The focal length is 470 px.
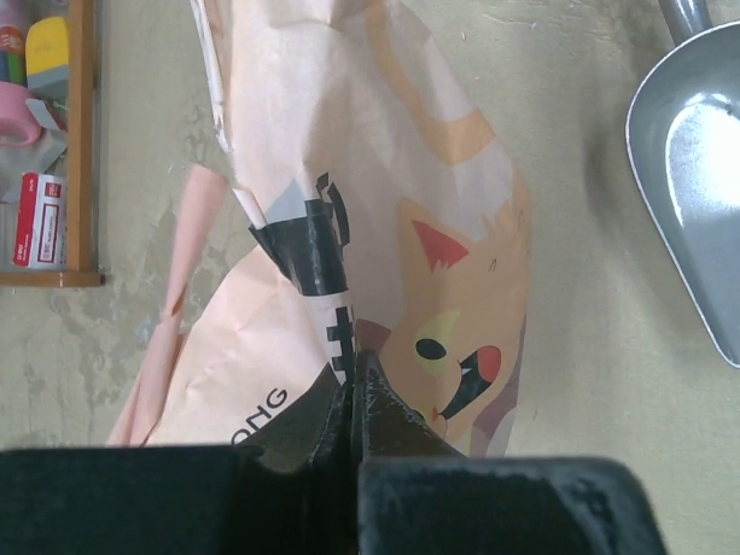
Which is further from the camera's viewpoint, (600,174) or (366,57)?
(600,174)

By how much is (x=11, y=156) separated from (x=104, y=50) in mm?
118

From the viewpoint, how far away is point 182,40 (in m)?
0.341

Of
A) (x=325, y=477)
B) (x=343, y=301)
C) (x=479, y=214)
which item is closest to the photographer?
(x=325, y=477)

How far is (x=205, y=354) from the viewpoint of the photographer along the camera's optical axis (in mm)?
173

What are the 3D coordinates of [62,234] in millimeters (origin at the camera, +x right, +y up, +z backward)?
(-228, 32, -351)

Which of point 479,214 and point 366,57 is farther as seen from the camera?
point 479,214

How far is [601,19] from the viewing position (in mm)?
238

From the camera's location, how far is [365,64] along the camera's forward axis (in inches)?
5.04

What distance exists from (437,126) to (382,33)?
0.034 metres

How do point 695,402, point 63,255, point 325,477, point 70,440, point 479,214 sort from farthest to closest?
point 70,440, point 63,255, point 695,402, point 479,214, point 325,477

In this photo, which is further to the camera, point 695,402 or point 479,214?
point 695,402

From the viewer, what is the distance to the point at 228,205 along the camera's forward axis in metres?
0.324

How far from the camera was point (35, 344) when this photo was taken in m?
0.398

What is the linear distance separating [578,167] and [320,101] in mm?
176

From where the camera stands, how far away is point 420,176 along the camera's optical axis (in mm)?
149

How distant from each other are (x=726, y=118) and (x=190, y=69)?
1.080ft

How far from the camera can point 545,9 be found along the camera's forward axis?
24.9 centimetres

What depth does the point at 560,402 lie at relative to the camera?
0.244m

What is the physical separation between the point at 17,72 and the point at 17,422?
0.286m

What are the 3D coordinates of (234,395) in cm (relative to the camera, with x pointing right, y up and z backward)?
(-4.6, -4.1, -16.2)

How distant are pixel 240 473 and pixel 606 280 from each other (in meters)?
0.241

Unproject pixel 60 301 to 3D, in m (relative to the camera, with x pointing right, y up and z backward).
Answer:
(-0.253, -0.019, -0.386)
